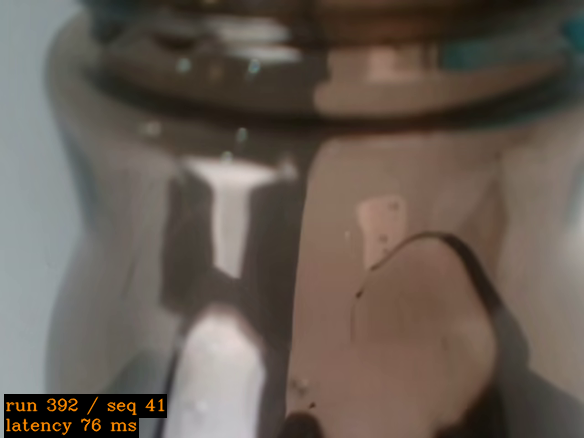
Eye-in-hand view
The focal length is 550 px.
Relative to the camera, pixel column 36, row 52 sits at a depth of 32.5 centimetres.
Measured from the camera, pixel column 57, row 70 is 32.9 centimetres away.
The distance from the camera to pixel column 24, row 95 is 32.2 centimetres.
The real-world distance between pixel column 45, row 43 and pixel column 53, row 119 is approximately 4.5 centimetres.
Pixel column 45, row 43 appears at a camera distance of 32.8 centimetres.
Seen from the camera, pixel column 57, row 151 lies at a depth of 32.6 centimetres.
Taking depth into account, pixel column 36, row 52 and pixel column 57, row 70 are 1.5 centimetres apart.
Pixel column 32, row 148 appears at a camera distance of 32.3 centimetres.
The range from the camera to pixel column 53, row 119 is 32.7 centimetres.
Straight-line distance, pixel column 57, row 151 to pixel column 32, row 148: 1.3 centimetres.
